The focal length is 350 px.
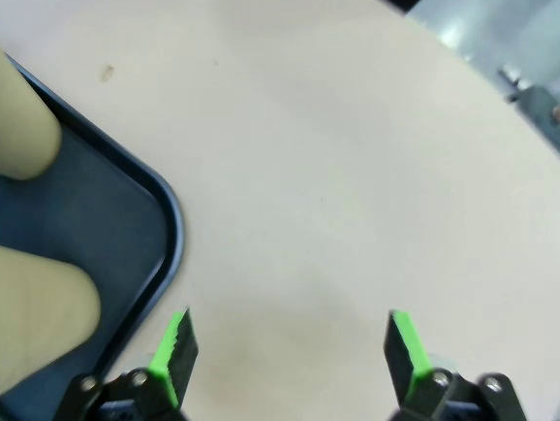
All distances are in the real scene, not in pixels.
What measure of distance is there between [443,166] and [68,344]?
1.060ft

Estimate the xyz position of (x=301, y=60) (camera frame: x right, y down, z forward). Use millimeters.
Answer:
(19, -132, 289)

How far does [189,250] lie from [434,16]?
1658 millimetres

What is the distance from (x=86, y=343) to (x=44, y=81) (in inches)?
9.30

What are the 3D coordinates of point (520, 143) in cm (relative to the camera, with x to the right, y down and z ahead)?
(25.5, -7.3, 30.7)

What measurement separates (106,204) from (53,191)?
51 millimetres

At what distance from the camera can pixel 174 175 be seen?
0.852ft

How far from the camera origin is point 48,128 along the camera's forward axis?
223mm

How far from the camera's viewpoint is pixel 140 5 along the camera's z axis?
283 mm

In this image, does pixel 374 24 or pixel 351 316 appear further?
pixel 374 24

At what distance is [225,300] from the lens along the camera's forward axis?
0.248 metres

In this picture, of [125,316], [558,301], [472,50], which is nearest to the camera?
[125,316]

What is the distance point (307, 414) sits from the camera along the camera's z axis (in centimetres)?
24.0

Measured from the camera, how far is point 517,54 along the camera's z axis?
1390 mm

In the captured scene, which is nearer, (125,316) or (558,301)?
(125,316)

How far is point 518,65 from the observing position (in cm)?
137.6

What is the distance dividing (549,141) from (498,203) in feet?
3.002

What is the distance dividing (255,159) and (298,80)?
8.2cm

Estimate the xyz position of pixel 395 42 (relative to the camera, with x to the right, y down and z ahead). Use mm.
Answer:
(114, -167, 307)

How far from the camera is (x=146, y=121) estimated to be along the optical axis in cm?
26.4

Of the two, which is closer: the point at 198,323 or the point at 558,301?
the point at 198,323

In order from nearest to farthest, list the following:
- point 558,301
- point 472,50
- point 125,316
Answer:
point 125,316, point 558,301, point 472,50

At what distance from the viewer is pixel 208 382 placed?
23.6 cm
